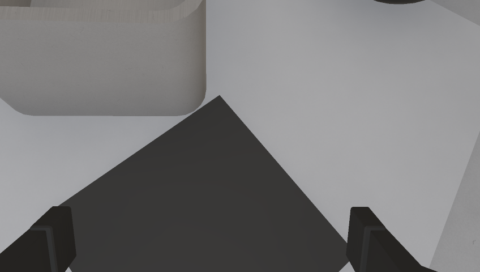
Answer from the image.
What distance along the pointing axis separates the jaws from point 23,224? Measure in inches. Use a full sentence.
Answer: Measured along the approach axis, the fingertips are short of point 23,224 by 0.6 inches.
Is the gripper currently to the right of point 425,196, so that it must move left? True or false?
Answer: False.
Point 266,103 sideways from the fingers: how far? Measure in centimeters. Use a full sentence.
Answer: The sideways correction needed to align the end effector with point 266,103 is 2.6 centimeters to the right.
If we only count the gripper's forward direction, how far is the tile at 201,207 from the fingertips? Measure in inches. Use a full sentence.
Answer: Along the tool axis, the tile at 201,207 sits beyond the tool tip by 0.9 inches.
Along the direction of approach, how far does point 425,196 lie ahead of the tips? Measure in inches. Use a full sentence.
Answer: The gripper's remaining advance to be level with point 425,196 is 1.3 inches.
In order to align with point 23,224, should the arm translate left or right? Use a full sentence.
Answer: To bring the tool in line with point 23,224, nudge it left.
